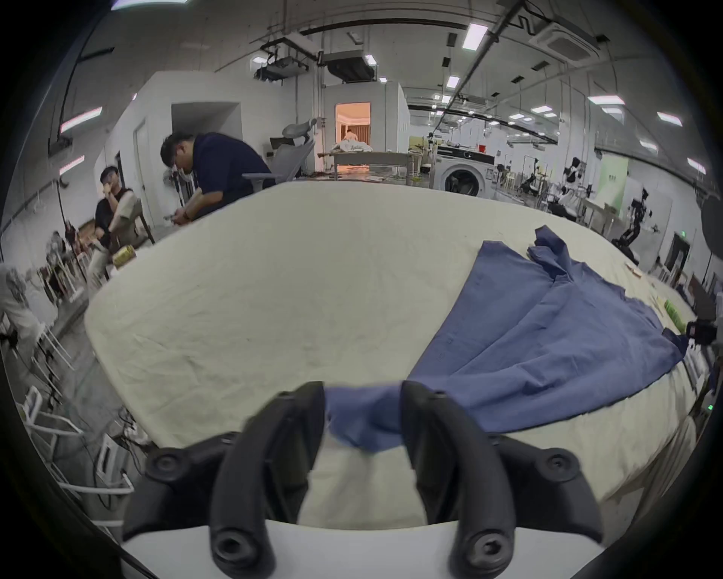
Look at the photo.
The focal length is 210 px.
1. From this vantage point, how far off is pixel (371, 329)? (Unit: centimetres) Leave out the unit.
23.3
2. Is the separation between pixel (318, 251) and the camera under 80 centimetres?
yes
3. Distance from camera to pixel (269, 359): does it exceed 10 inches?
no
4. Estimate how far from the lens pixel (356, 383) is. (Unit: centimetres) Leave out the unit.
18.1
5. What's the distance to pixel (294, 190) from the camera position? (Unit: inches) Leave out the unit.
34.3
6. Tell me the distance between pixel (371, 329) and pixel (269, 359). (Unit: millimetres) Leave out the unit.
113
